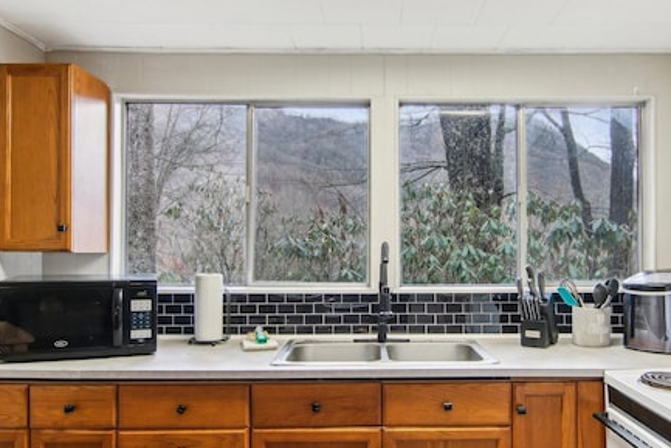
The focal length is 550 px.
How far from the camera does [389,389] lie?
2.05 metres

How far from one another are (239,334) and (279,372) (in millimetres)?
713

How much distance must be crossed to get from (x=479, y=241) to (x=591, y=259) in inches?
22.7

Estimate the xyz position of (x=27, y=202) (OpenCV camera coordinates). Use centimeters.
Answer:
(-129, -9, 243)

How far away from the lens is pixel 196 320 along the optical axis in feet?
8.41

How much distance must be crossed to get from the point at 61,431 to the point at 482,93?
2.29m

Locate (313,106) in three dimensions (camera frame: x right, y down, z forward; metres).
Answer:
(-0.11, -0.60, 2.81)

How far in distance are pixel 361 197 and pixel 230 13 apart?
1.06 m

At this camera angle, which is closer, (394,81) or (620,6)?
(620,6)

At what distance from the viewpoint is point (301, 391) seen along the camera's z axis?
2.07 m

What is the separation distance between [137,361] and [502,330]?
1644 millimetres

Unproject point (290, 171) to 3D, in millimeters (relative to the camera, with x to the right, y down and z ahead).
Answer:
(-224, -271, 2830)

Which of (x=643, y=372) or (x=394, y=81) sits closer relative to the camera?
(x=643, y=372)

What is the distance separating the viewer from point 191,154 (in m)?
2.87

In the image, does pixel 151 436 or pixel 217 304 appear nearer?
pixel 151 436

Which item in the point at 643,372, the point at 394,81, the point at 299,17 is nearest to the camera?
the point at 643,372

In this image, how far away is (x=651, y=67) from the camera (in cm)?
259

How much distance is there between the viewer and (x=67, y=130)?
2.43 m

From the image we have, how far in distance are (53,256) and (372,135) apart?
166cm

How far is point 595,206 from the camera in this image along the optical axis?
2.71 m

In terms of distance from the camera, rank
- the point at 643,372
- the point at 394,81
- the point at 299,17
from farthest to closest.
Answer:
the point at 394,81 > the point at 299,17 > the point at 643,372

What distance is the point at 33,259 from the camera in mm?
2729

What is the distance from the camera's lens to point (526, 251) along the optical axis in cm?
271
